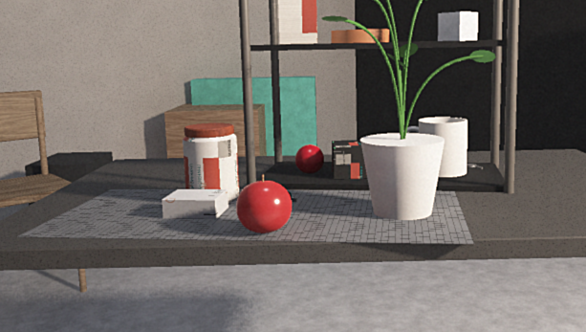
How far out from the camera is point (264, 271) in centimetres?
281.9

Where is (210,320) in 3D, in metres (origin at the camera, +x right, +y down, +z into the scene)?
(-0.312, 0.586, 2.345)

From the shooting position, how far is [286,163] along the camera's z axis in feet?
4.229

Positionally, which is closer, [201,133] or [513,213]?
[513,213]

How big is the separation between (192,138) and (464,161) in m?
0.501

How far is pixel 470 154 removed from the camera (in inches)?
54.05

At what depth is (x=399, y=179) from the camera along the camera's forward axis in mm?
857

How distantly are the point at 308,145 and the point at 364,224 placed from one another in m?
0.325

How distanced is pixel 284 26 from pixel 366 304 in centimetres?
158.6

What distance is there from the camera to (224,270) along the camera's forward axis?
9.364 feet

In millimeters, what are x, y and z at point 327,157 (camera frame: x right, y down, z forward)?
(80, -20, 1398)

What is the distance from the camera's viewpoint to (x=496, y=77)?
1174 mm

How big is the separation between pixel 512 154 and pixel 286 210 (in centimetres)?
42.5

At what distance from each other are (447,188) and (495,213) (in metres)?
0.151

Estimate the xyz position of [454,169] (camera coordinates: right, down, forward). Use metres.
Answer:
(0.300, 0.007, 1.102)

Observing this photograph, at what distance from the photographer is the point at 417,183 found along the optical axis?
0.859 meters

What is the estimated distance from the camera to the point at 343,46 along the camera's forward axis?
102.7cm

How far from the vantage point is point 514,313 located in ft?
7.438

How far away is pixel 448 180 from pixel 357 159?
0.171 metres
